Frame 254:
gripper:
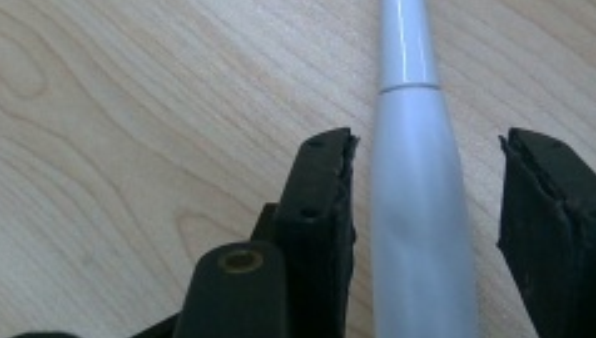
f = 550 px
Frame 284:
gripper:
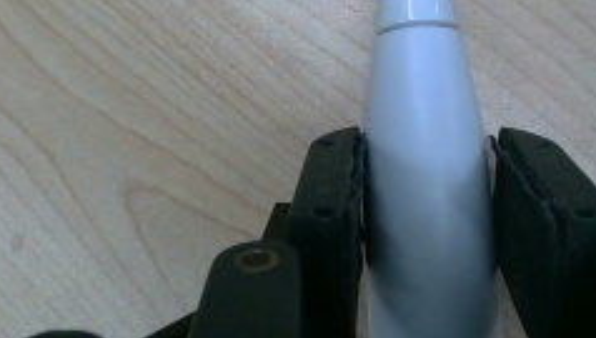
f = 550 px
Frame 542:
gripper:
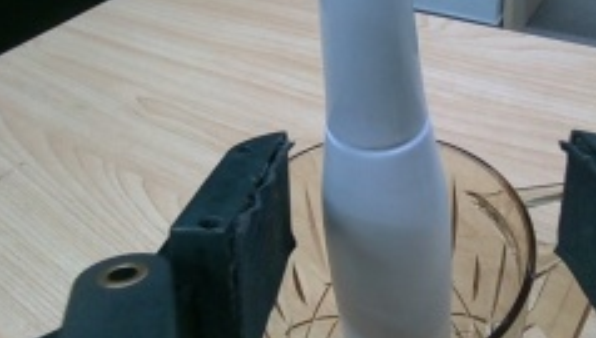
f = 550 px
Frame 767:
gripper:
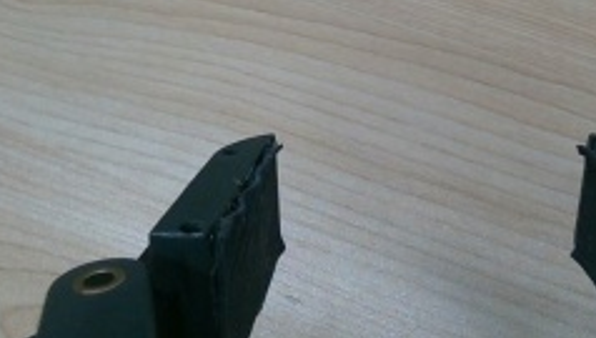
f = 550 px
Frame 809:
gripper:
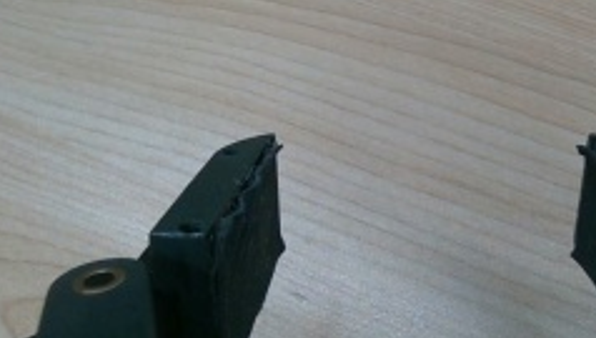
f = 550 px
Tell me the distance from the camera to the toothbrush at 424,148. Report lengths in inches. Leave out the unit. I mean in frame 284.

3.4

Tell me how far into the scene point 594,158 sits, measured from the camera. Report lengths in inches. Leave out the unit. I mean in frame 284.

4.1

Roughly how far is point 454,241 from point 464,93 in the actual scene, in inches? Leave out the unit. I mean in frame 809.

1.9

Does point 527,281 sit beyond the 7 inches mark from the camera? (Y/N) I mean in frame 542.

N

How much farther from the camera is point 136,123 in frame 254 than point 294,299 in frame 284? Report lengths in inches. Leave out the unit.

3.6

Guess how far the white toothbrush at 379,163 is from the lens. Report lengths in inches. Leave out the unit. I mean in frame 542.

3.7

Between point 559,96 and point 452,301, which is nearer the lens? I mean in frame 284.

point 452,301

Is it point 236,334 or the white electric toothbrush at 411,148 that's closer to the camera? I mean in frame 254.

point 236,334

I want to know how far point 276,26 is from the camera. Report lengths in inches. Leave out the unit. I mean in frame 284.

4.6

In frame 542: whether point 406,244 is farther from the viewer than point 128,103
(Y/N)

N

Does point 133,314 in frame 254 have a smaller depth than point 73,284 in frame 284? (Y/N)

N

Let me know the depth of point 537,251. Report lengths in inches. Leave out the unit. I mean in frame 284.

2.9

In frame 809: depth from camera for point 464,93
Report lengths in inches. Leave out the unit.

6.2

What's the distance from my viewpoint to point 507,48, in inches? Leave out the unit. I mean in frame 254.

5.6

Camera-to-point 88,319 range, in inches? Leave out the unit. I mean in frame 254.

6.0

